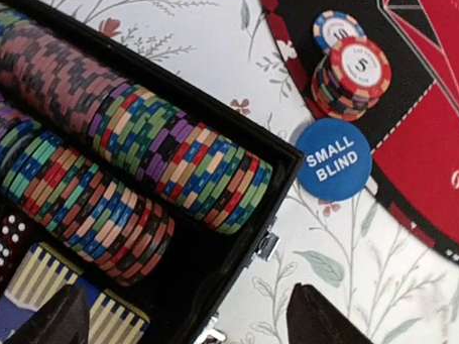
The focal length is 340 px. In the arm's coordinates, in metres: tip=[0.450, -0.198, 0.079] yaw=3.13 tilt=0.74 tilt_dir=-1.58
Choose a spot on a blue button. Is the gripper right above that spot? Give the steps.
Blue button: at (335, 172)
Going straight down, the gripper lands at: (189, 280)
Offset right in the picture ≈ 0.082 m
Offset up in the picture ≈ 0.052 m
Picture right, in the arm's axes = (cos(yaw), sin(yaw)) = (cos(3.13), sin(3.13)) = (-1.000, 0.012)
Picture up, in the arm's axes = (-sin(yaw), cos(yaw)) = (-0.012, -1.000)
Move = offset right × picture right + offset up × picture up = 0.082 × (-1.000, 0.012) + 0.052 × (-0.012, -1.000) = (-0.083, -0.051) m
Goal = tip + move = (0.450, -0.198) + (-0.083, -0.051) = (0.367, -0.249) m
Length of the move = √((-0.083)² + (-0.051)²) = 0.097 m
Lined up (within 0.02 m)? 0.097 ≥ 0.02, so no
